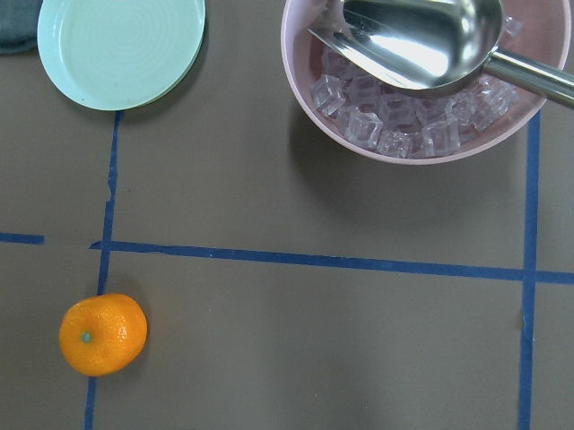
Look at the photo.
the spot at pixel (91, 214) camera depth: 43 centimetres
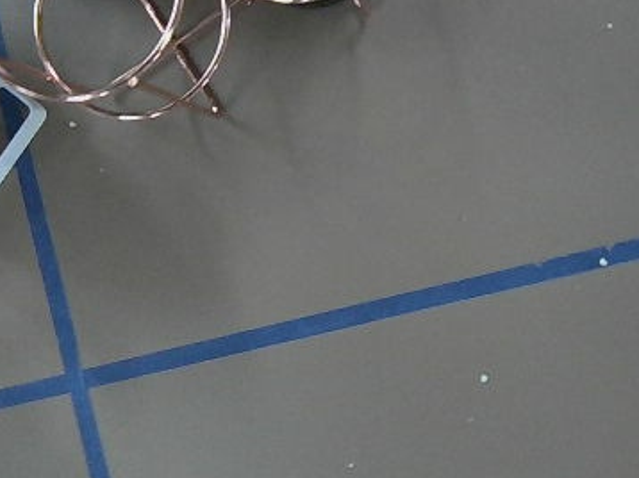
the spot at pixel (24, 389) camera depth: 43 centimetres
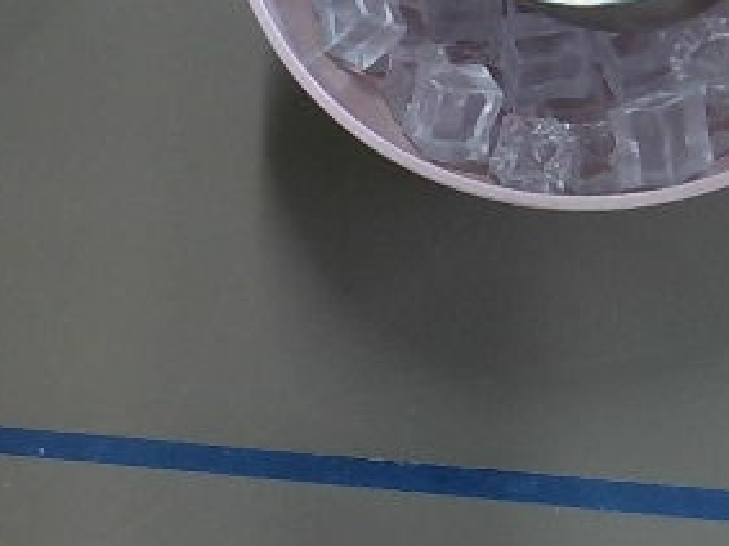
the spot at pixel (390, 207) camera depth: 41 centimetres
